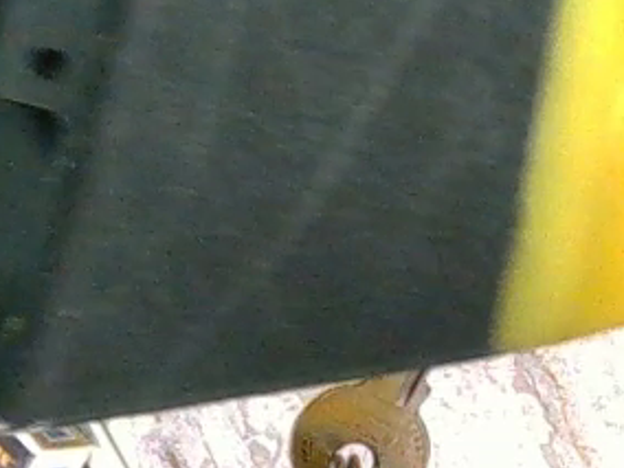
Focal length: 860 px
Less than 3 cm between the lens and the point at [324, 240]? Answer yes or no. no
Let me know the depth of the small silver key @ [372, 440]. The depth is 9.3 cm.
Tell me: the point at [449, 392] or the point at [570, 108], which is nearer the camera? The point at [570, 108] is nearer.
